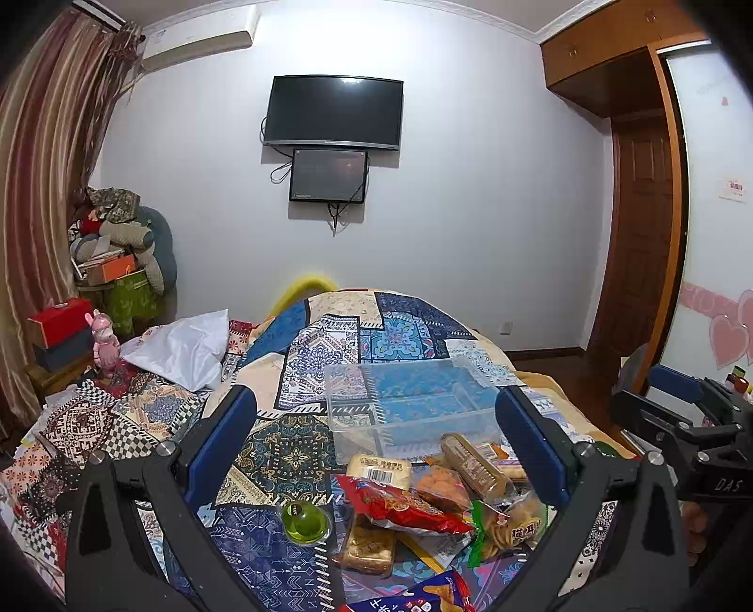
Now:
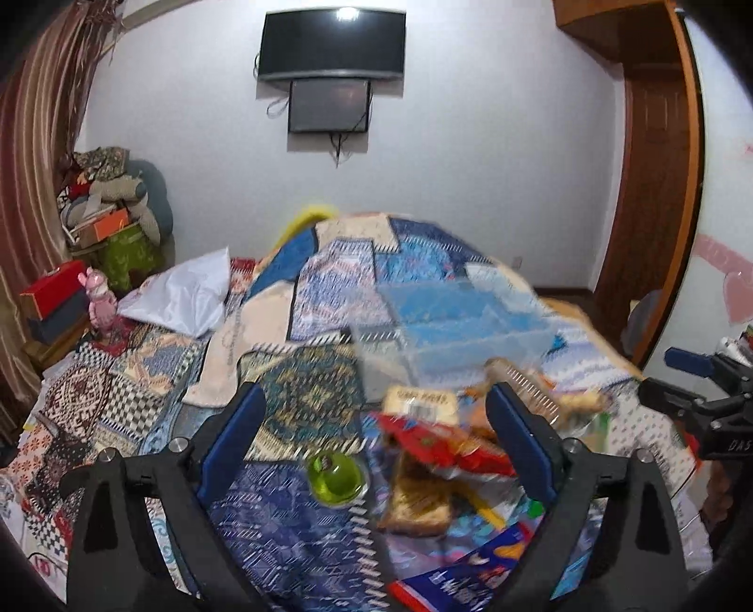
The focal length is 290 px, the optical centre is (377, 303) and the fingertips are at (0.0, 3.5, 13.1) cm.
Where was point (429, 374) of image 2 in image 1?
[395, 444]
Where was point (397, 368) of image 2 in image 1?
[367, 439]
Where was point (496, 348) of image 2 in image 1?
[459, 423]
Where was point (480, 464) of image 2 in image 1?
[411, 520]
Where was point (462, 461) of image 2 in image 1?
[393, 516]
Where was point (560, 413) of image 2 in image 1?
[497, 483]
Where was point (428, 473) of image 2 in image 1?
[372, 524]
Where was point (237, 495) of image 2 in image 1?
[224, 528]
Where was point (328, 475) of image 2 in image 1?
[298, 520]
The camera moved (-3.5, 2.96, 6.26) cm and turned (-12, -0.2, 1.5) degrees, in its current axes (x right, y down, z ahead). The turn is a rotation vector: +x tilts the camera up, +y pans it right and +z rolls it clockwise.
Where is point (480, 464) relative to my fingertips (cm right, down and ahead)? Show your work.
In image 1: (411, 520)
Lens distortion: too large to triangulate
Estimated depth ≈ 16.1 cm
Right of the camera ≈ 6.8 cm
Down from the camera ≈ 10.6 cm
Offset = (right, down, depth) - fingertips = (6.8, 10.6, 16.1) - (0.0, 3.5, 13.1) = (6.8, 7.1, 3.0) cm
Between the fingers? no
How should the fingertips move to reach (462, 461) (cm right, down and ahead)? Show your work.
In image 1: (393, 516)
Lens distortion: too large to triangulate
Estimated depth ≈ 15.7 cm
Right of the camera ≈ 5.3 cm
Down from the camera ≈ 9.9 cm
Offset = (right, down, depth) - fingertips = (5.3, 9.9, 15.7) - (0.0, 3.5, 13.1) = (5.3, 6.4, 2.6) cm
Between the fingers? no
